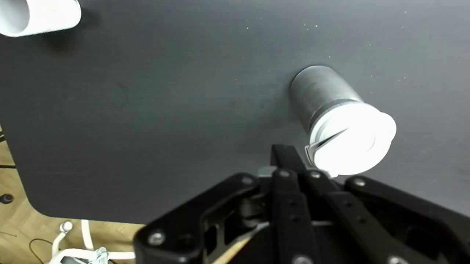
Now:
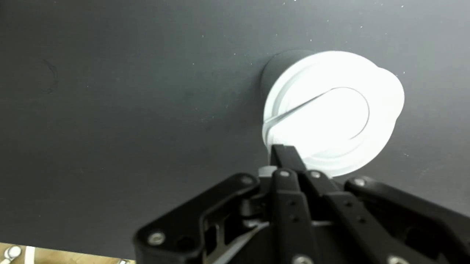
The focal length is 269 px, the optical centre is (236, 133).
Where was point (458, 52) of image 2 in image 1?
[449, 59]
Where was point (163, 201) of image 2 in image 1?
[215, 184]
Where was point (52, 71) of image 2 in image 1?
[124, 90]
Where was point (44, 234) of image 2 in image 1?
[122, 212]
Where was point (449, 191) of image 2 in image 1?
[441, 166]
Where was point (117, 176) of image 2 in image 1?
[177, 167]
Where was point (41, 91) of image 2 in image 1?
[116, 106]
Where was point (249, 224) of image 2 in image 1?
moved
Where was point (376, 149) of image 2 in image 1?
[379, 158]
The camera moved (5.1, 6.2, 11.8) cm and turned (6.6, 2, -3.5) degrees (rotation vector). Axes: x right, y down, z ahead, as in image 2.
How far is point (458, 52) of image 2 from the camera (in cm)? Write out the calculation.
Same point in image 1: (449, 59)
Lens distortion: small
Without the rotation = (449, 59) rotated by (-6.6, -2, 3.5) degrees = (433, 105)
Shift in y = 105 - 52 = 53 px
Pixels from centre = 105 - 133 = -28 px
Depth = (focal length · move down - pixels from centre · move ahead) / shift = (269 · 6.2 - (-28) · 11.8) / 53 = (1667.8 - (-330.4)) / 53 = 1998.2 / 53 = 37.7 cm
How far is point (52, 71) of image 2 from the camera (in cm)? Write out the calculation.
Same point in image 1: (124, 90)
Lens distortion: small
Without the rotation = (124, 90) rotated by (-6.6, -2, 3.5) degrees = (116, 114)
Shift in x = 116 - 52 = 64 px
Pixels from centre = 116 - 236 = -120 px
Depth = (focal length · move right - pixels from centre · move ahead) / shift = (269 · 5.1 - (-120) · 11.8) / 64 = (1371.9 - (-1416)) / 64 = 2787.9 / 64 = 43.6 cm
